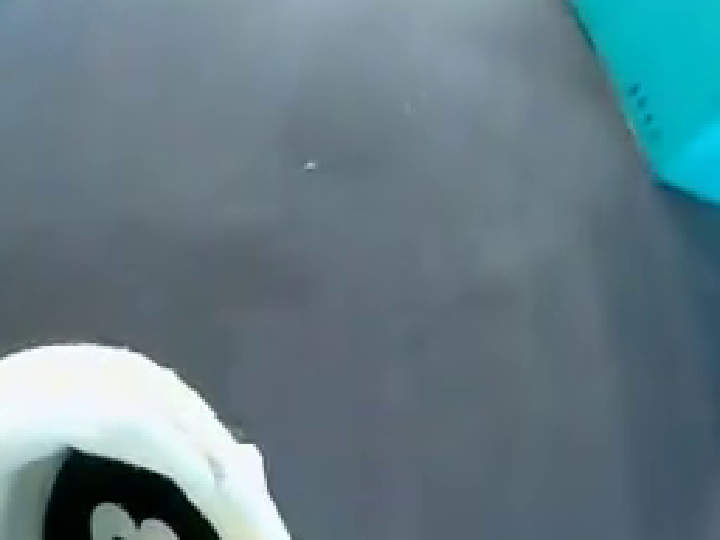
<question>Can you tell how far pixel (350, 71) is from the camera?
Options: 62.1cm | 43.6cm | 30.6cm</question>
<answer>30.6cm</answer>
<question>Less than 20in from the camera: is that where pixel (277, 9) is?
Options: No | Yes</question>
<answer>Yes</answer>
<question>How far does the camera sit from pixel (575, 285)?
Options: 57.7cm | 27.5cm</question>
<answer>27.5cm</answer>
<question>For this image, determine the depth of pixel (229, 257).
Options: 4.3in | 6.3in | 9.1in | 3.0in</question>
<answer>9.1in</answer>
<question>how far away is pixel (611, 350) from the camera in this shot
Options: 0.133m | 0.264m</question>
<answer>0.264m</answer>
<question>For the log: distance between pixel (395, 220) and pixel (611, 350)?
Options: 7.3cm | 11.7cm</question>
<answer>11.7cm</answer>
